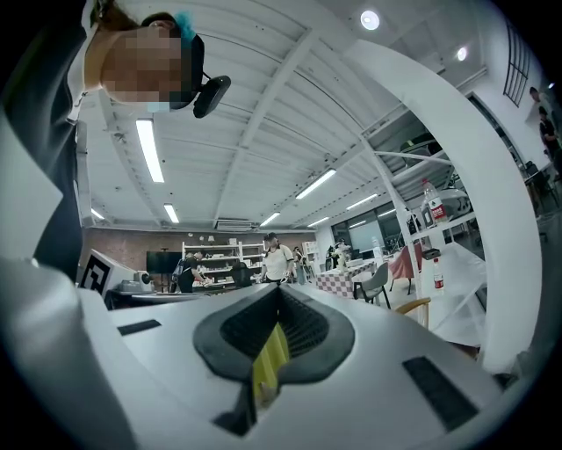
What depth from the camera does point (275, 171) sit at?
9.242ft

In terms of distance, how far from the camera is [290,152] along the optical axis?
2331mm

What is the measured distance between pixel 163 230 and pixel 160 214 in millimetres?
800

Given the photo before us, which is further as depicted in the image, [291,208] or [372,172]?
[291,208]

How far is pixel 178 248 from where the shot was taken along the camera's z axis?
396.8 centimetres

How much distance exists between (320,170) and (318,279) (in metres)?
2.379

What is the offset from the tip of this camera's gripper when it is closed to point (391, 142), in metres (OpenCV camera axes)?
(1.052, -0.799, 0.830)

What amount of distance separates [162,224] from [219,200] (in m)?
2.745

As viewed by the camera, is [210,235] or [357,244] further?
[357,244]

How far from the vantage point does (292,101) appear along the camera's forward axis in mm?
1414

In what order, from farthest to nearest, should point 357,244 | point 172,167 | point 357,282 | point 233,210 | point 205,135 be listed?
point 357,244, point 233,210, point 172,167, point 205,135, point 357,282

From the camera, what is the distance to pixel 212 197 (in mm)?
3269

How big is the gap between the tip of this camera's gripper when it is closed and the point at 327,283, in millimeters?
2019

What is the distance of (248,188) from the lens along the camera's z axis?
10.678 feet

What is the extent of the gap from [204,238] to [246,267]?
2.436 meters

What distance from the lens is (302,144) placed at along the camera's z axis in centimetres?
218.0

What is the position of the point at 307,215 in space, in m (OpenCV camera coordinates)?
(1.136, -0.237, 5.629)

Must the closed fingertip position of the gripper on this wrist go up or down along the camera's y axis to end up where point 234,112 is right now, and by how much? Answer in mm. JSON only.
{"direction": "up", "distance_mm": 1526}

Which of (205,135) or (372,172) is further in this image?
(372,172)

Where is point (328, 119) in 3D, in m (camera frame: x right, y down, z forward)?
(0.745, -1.590, 1.722)

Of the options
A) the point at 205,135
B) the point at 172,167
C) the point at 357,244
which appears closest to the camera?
the point at 205,135

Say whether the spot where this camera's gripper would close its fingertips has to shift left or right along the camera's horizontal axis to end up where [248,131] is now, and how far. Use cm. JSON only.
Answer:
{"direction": "left", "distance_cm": 43.1}

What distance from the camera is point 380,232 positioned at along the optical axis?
4.642m

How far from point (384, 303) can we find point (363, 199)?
3.691m

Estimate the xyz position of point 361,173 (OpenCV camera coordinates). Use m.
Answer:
(2.232, -1.331, 3.264)

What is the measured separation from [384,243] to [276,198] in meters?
4.708

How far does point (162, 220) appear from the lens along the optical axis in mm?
3846
